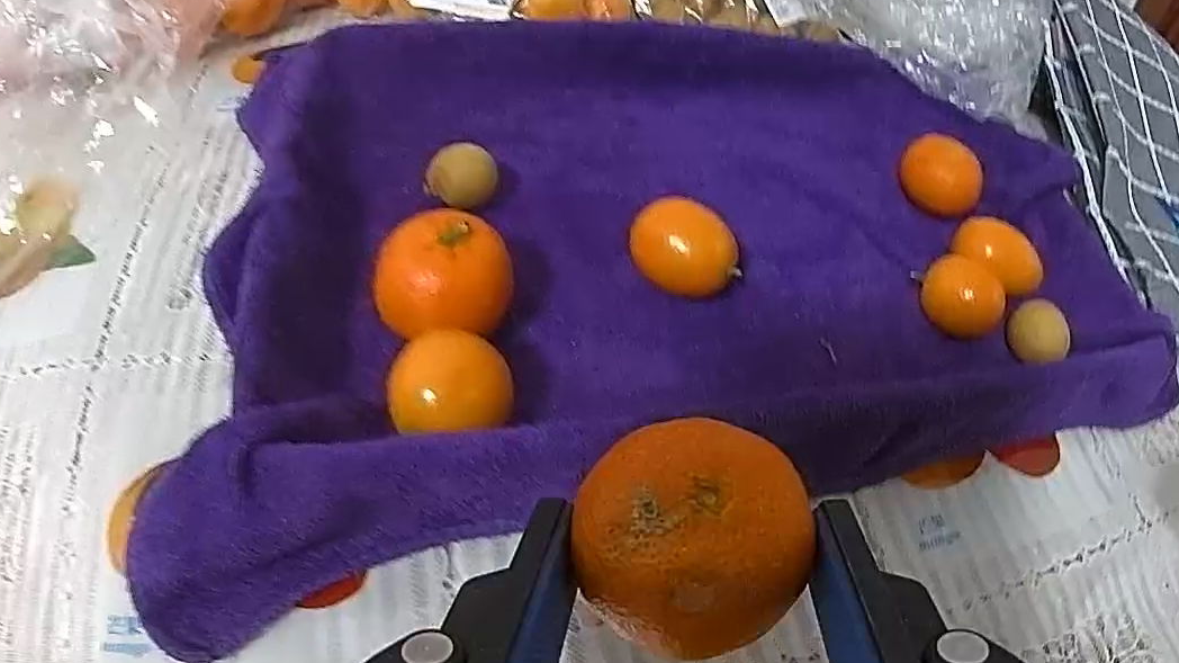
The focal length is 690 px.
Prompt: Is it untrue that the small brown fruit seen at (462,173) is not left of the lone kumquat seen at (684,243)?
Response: yes

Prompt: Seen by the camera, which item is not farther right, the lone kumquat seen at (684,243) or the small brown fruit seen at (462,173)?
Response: the small brown fruit

